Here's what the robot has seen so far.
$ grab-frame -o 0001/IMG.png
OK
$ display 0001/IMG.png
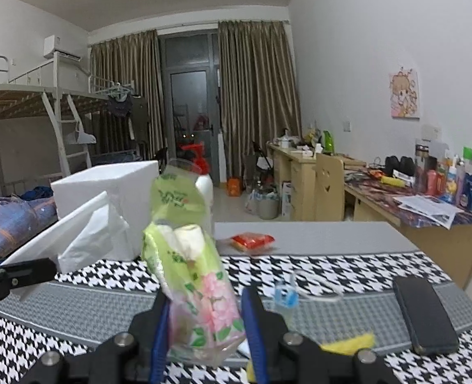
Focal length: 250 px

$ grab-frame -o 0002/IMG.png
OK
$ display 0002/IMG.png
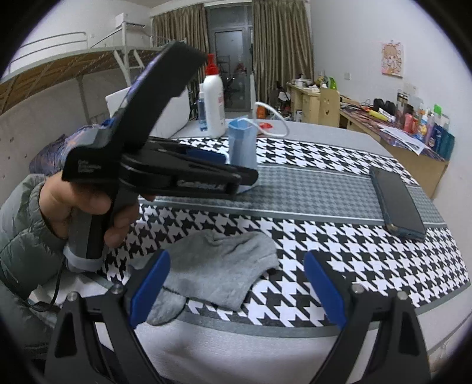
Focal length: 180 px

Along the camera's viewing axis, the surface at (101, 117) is 1.9 meters out.
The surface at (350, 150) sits 0.3 meters from the camera.
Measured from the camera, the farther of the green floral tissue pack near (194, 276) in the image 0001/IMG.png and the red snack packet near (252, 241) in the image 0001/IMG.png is the red snack packet.
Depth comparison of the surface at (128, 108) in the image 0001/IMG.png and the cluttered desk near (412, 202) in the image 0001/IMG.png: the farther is the surface at (128, 108) in the image 0001/IMG.png.
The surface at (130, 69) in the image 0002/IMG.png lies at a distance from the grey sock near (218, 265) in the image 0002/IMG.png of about 2.3 meters.
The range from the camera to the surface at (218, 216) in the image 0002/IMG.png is 0.2 meters.
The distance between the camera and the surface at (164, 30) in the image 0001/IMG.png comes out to 3.4 meters.
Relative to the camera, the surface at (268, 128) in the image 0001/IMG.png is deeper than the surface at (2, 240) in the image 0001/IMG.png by 2.9 meters.
